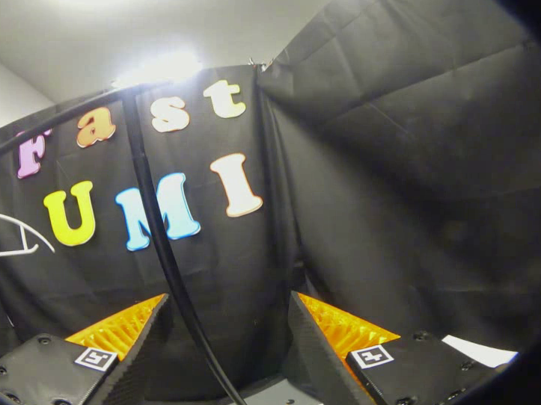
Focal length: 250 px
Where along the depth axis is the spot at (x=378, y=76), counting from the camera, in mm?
approx. 578 mm
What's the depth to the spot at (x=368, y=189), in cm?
approx. 74.5 cm
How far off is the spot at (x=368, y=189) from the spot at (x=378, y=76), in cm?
approx. 41.1 cm
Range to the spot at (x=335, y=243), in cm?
approx. 84.2 cm
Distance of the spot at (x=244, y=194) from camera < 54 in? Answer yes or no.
yes
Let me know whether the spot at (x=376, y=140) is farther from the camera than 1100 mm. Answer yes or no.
no
